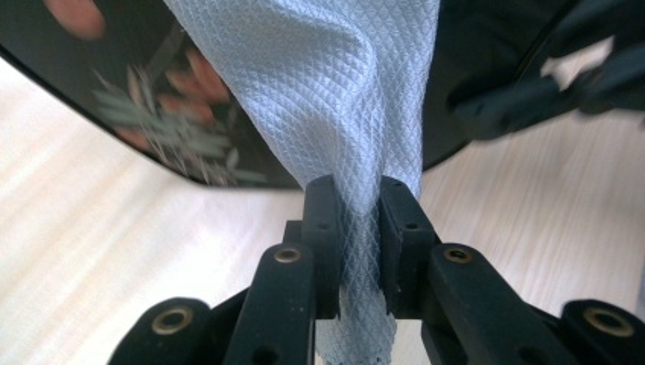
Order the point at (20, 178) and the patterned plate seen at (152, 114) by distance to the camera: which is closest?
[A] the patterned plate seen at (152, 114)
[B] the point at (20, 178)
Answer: [A] the patterned plate seen at (152, 114)
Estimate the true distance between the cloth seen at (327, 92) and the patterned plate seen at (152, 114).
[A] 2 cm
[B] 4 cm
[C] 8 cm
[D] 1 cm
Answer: [C] 8 cm
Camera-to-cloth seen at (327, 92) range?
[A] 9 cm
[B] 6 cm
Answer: [A] 9 cm
